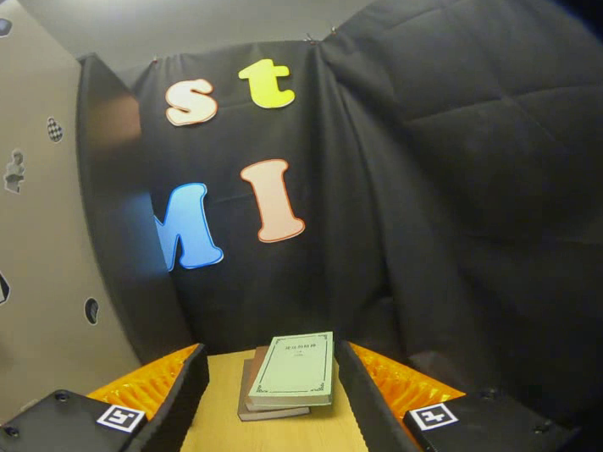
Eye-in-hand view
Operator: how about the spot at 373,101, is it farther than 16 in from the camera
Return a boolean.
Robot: True
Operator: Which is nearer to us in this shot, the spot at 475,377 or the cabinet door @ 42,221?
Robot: The cabinet door @ 42,221, it seems.
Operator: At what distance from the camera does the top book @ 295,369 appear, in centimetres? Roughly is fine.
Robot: It's about 52 cm away.
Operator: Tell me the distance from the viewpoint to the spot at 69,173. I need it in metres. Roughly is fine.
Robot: Somewhere near 0.28 m.
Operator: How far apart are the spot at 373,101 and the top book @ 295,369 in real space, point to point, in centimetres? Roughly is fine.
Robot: Roughly 87 cm in a straight line.
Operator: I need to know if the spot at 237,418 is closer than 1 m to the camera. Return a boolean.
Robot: True
